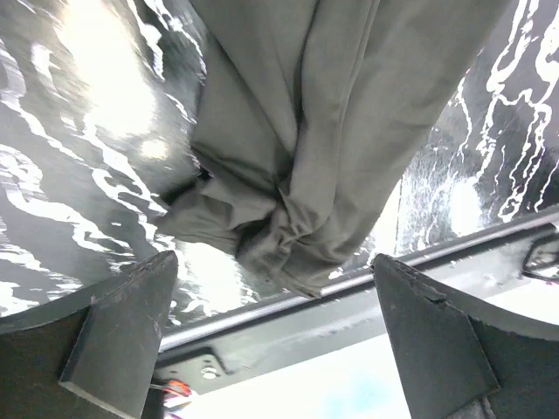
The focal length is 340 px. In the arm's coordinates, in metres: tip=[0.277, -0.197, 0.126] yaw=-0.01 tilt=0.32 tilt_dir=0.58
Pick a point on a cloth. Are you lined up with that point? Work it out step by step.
Cloth: pixel (325, 93)
Spot straight below the gripper: (234, 138)
Error right in the picture ≈ 0.062 m
Error up in the picture ≈ 0.029 m
Picture right, in the arm's axes = (cos(yaw), sin(yaw)) = (cos(-0.01), sin(-0.01)) = (1.000, -0.010)
Picture up, in the arm's axes = (-sin(yaw), cos(yaw)) = (0.010, 1.000)
Move = error right × picture right + error up × picture up = 0.062 × (1.000, -0.010) + 0.029 × (0.010, 1.000) = (0.062, 0.028) m
New position = tip + move = (0.277, -0.197) + (0.062, 0.028) = (0.339, -0.169) m
Length of the move = √(0.062² + 0.028²) = 0.068 m
Lined up (within 0.02 m)? 0.068 ≥ 0.02, so no
